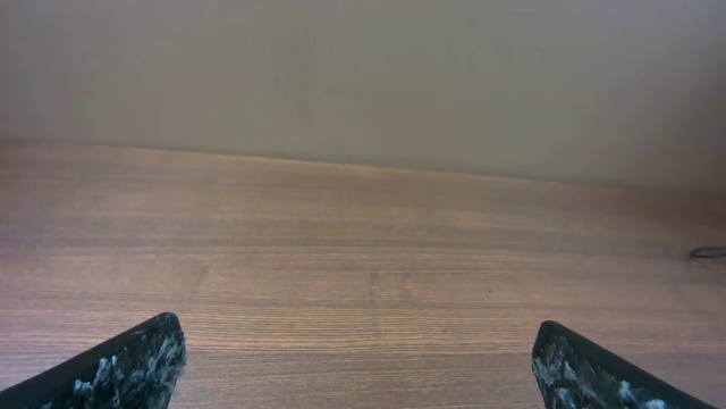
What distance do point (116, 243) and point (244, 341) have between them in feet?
0.623

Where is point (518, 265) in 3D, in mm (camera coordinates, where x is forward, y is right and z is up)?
(439, 186, -71)

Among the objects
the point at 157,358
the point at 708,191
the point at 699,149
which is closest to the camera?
the point at 157,358

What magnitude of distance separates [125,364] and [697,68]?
2.877 ft

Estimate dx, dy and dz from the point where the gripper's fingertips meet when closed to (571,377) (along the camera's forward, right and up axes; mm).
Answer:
(-16, 46, -4)

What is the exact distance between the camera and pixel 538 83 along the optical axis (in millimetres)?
610

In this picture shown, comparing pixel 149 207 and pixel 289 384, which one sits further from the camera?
pixel 149 207

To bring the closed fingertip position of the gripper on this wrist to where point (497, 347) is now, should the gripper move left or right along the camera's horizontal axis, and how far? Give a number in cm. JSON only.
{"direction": "right", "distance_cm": 11.9}

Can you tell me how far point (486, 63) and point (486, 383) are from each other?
1.575 ft

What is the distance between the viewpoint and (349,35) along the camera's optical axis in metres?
0.540

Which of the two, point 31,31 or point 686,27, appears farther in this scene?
point 686,27

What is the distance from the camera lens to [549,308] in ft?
1.244

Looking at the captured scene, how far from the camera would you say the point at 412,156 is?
652mm

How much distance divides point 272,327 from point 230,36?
419mm

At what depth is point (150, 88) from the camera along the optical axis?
543mm

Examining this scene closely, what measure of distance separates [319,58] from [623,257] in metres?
0.509

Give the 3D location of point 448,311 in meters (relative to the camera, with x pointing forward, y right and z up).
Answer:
(0.356, 0.082, -0.103)

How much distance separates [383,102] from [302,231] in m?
0.273

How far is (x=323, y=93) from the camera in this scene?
578mm

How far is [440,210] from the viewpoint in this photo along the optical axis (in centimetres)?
53.3

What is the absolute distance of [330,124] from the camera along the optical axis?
0.606 m

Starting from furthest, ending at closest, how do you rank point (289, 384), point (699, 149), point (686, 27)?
point (699, 149)
point (686, 27)
point (289, 384)

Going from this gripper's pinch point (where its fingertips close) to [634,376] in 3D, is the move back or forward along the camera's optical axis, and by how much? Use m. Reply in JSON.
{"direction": "back", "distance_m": 0.030}

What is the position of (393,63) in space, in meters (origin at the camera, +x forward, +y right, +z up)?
(0.567, 0.045, 0.220)

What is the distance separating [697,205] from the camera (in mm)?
688

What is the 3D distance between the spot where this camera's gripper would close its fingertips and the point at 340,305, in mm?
256

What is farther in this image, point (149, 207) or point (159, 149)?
point (159, 149)
